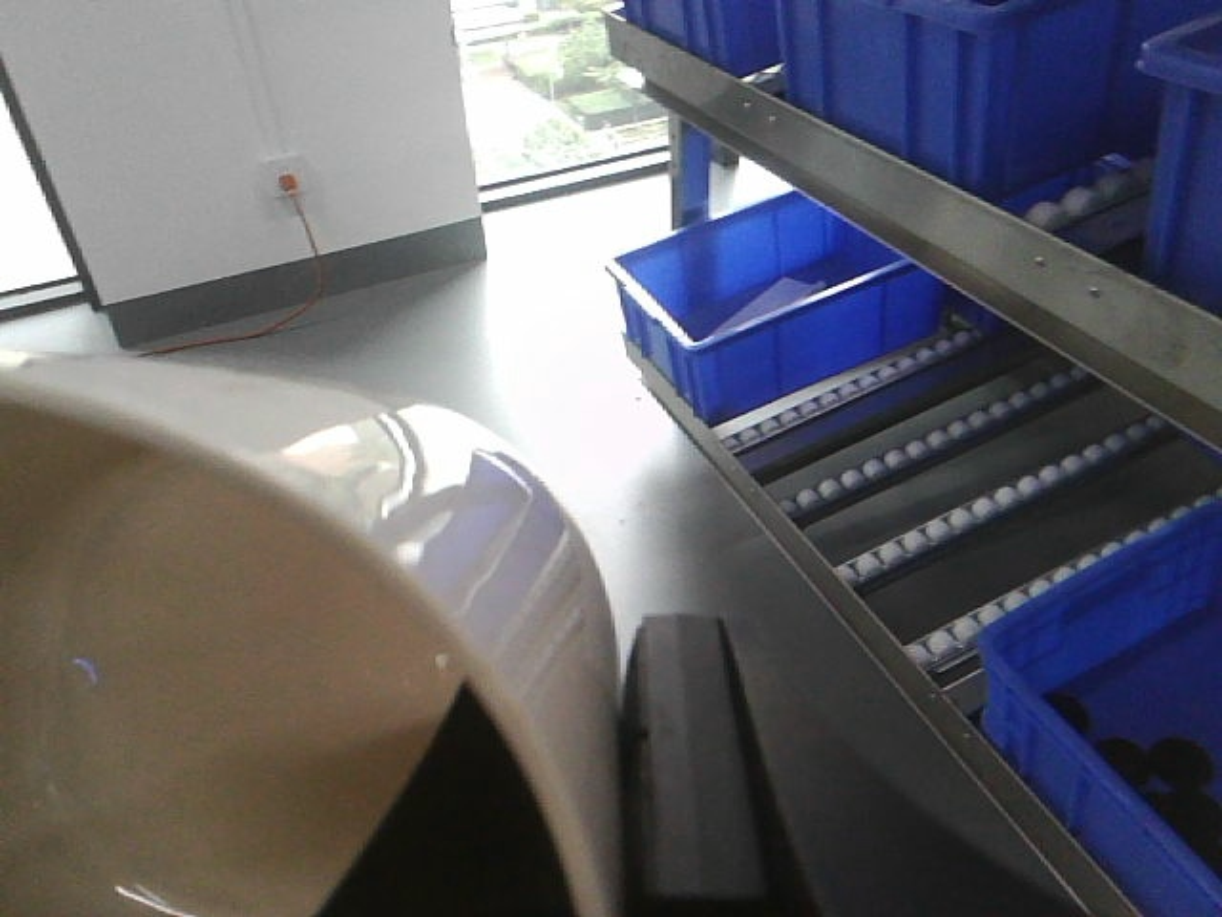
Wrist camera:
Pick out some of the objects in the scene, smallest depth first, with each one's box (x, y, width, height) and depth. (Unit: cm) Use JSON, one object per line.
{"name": "blue plastic bin", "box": [1140, 15, 82, 296], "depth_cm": 63.2}
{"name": "metal roller rack", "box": [607, 13, 615, 902], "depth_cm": 64.1}
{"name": "blue plastic bin", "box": [781, 0, 422, 201], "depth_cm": 74.5}
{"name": "black round object", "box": [1155, 791, 67, 63], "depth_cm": 86.7}
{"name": "black round object", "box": [1148, 737, 66, 52], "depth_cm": 93.7}
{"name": "black round object", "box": [1094, 737, 57, 52], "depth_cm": 96.8}
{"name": "black round object", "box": [1044, 692, 46, 44], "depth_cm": 100.0}
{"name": "blue plastic bin", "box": [980, 504, 242, 413], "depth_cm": 102.1}
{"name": "blue plastic bin", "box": [609, 193, 336, 231], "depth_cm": 171.4}

